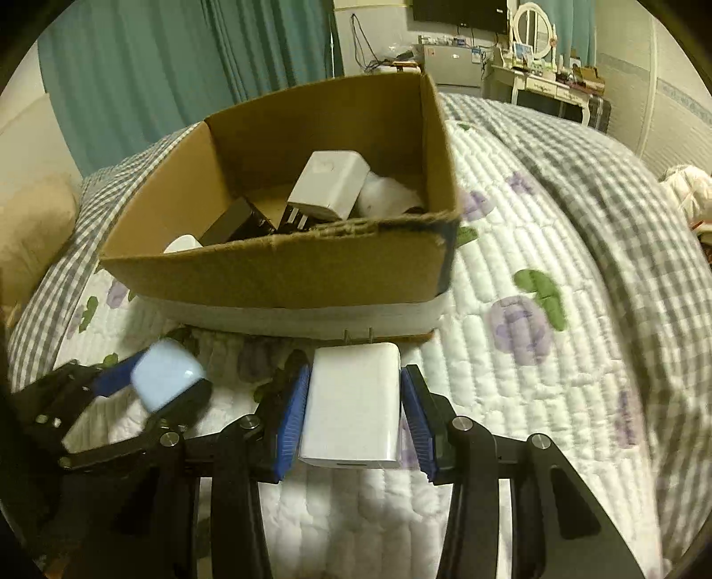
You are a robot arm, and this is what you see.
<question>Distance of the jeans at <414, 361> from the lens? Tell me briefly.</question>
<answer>I don't see the jeans anywhere in the frame.</answer>
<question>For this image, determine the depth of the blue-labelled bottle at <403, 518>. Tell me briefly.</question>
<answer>I can't see the blue-labelled bottle here.</answer>
